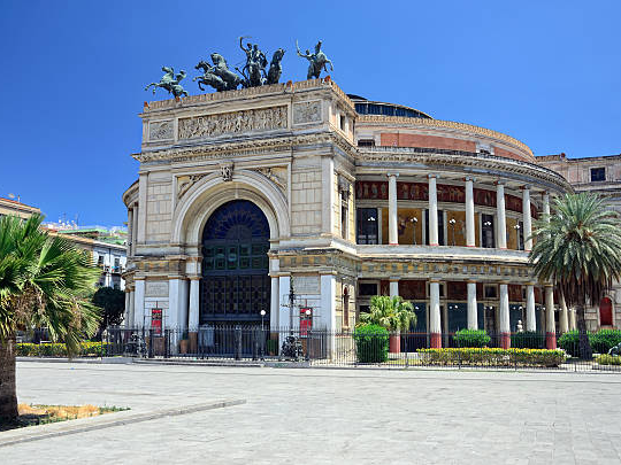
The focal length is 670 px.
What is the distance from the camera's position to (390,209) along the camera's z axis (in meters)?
44.3

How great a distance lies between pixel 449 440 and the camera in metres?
12.0

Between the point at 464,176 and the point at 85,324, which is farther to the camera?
the point at 464,176

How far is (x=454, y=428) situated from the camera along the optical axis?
13343 mm

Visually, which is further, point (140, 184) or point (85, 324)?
point (140, 184)

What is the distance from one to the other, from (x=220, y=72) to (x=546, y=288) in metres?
28.2

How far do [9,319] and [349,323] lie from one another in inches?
1158

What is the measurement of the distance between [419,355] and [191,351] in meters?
14.3

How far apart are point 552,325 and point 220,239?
2509 centimetres

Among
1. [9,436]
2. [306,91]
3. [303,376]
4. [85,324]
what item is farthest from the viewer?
[306,91]

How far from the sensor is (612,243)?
1486 inches

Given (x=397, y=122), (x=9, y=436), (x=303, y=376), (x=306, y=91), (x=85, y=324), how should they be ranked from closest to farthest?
1. (x=9, y=436)
2. (x=85, y=324)
3. (x=303, y=376)
4. (x=306, y=91)
5. (x=397, y=122)

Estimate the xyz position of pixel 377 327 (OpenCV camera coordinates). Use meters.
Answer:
(3.54, 5.02, 35.22)

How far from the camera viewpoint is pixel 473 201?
46901mm

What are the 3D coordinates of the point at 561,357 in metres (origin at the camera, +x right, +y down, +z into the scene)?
(12.31, 6.14, 32.95)

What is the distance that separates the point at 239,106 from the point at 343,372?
1965cm

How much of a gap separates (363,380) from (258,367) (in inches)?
361

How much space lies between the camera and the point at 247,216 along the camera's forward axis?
142 ft

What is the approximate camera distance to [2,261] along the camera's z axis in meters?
14.2

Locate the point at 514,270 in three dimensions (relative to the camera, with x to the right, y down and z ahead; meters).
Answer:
(13.98, 2.60, 46.00)

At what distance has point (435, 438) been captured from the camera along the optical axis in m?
12.3

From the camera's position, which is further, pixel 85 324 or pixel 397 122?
pixel 397 122

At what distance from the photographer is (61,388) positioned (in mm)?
21502
